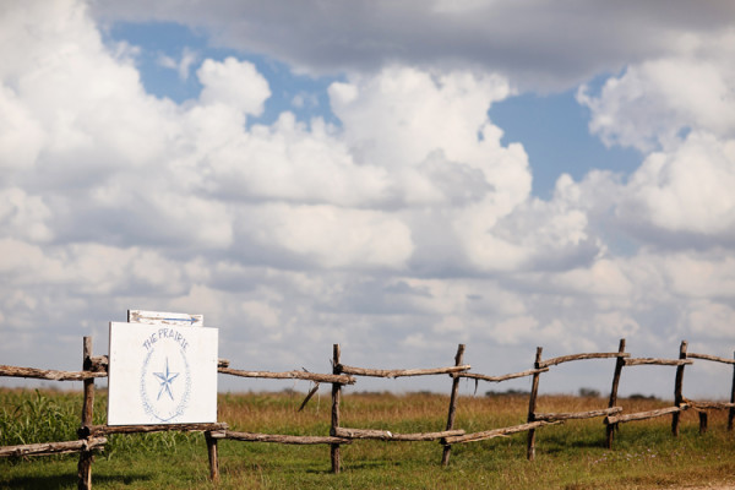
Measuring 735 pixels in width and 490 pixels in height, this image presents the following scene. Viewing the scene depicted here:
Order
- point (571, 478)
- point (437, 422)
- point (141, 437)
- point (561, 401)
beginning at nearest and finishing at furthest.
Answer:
point (571, 478), point (141, 437), point (437, 422), point (561, 401)

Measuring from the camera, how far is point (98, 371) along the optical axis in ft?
38.2

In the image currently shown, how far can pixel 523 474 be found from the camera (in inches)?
535

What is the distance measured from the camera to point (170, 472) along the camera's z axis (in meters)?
14.0

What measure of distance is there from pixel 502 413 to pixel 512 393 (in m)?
11.1

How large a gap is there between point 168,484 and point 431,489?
14.1 feet

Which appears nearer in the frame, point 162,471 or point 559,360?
point 162,471

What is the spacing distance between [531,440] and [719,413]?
1046cm

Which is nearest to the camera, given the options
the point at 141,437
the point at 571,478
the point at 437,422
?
the point at 571,478

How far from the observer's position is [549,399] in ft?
88.5

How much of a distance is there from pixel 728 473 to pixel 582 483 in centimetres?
331

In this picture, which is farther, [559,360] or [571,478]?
[559,360]

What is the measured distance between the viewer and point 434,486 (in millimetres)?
12422

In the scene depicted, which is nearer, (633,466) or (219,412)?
(633,466)

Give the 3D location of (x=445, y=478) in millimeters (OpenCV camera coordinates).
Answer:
(1377, 4130, 13719)

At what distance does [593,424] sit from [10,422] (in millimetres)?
13514

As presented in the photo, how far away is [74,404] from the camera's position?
18.0 meters

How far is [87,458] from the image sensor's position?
11.6 m

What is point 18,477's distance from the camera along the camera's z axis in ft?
44.1

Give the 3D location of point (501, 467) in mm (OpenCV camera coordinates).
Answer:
(2554, 4233, 14758)

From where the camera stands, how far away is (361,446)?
17.6 metres

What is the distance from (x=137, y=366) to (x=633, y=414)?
1161 centimetres

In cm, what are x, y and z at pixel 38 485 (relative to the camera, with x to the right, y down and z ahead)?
(-543, 398, 1280)
